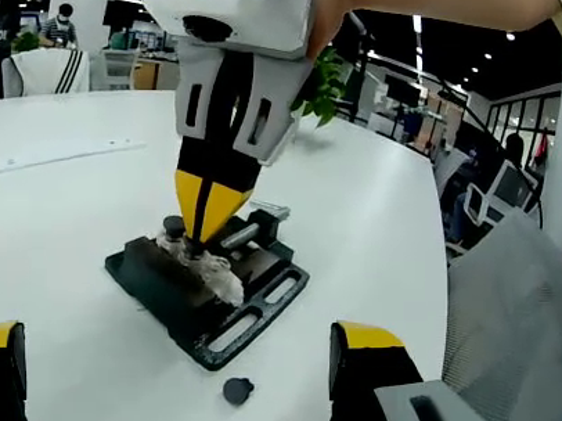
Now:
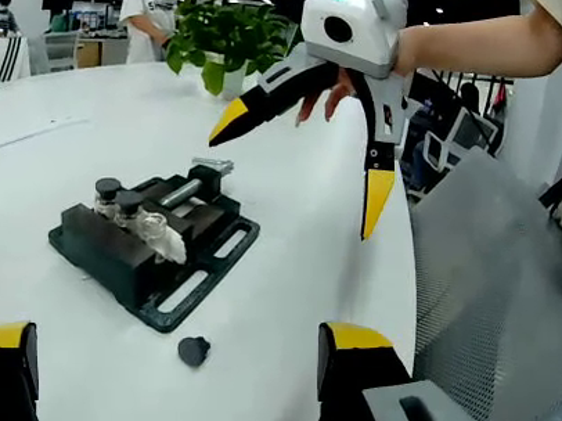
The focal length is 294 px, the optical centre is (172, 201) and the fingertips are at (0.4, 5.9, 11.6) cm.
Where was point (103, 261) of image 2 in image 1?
[161, 295]
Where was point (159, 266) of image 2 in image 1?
[216, 307]
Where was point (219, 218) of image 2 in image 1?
[274, 264]
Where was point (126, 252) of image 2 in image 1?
[188, 291]
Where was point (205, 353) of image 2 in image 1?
[248, 394]
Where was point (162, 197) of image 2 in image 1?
[223, 239]
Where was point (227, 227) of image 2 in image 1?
[279, 274]
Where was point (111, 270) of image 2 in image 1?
[168, 306]
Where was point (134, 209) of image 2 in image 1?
[200, 251]
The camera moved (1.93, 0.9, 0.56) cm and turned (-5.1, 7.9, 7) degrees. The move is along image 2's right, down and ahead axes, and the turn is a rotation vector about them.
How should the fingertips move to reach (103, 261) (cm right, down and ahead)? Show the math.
In image 1: (161, 295)
Lens distortion: too large to triangulate
Estimated depth ≈ 18.7 cm
Right of the camera ≈ -4.6 cm
Down from the camera ≈ 3.9 cm
Offset = (right, down, depth) − fingertips = (-4.6, 3.9, 18.7) − (0.4, 5.9, 11.6) = (-5.0, -2.0, 7.1) cm
If I closed now, would that point be between the fingertips? no
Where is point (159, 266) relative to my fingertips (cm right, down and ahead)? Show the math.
In image 1: (216, 307)
Lens distortion: too large to triangulate
Estimated depth ≈ 19.3 cm
Right of the camera = (x − centre x) × depth / focal length = (159 − 172) × 19.3 / 294 = -0.9 cm
Down from the camera = (y − centre y) × depth / focal length = (266 − 201) × 19.3 / 294 = 4.3 cm
Offset = (right, down, depth) − fingertips = (-0.9, 4.3, 19.3) − (0.4, 5.9, 11.6) = (-1.3, -1.6, 7.7) cm
If I closed now, would that point be between the fingertips? no
